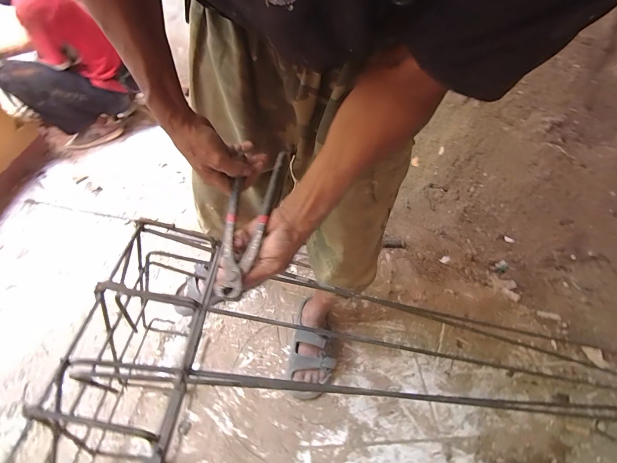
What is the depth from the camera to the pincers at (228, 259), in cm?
44.3
